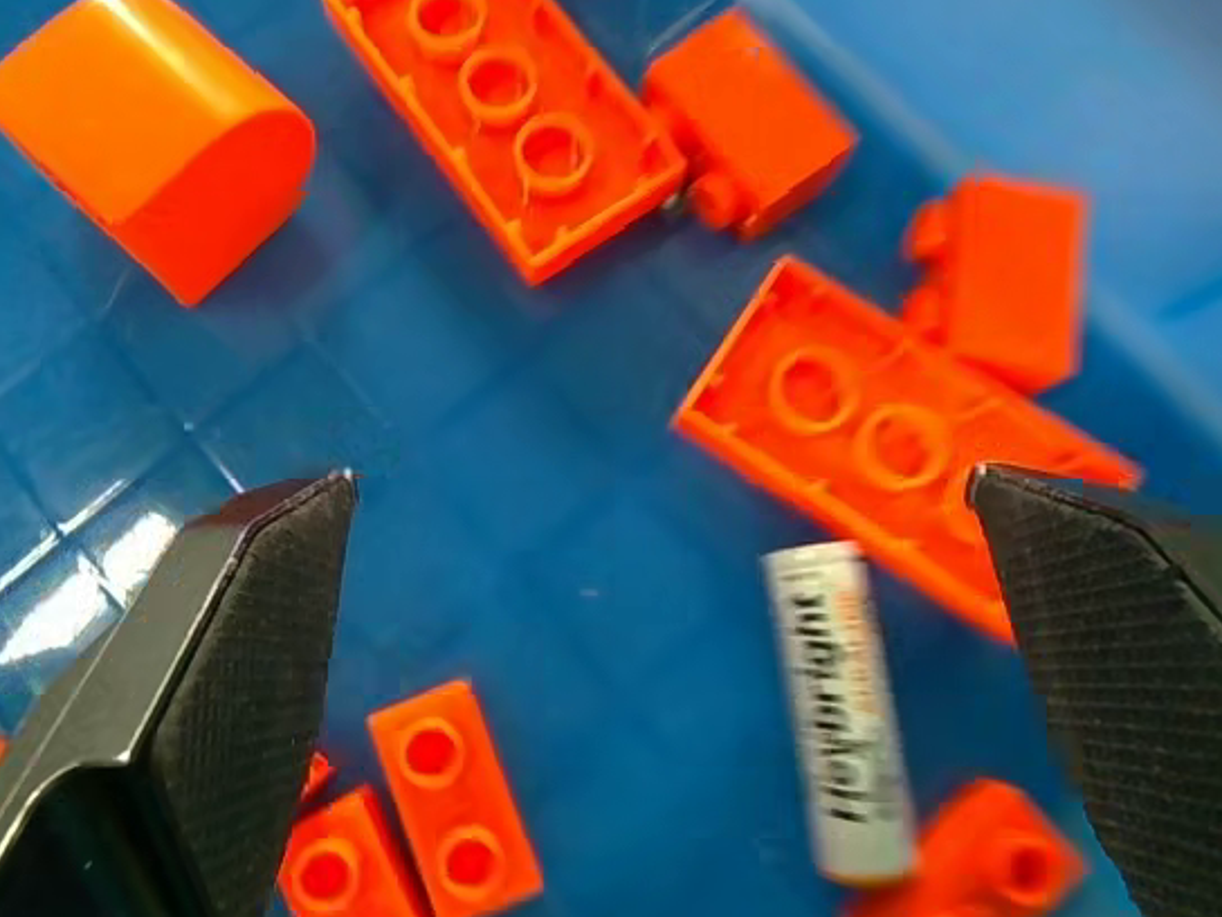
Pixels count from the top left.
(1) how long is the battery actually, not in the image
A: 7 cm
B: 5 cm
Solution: B: 5 cm
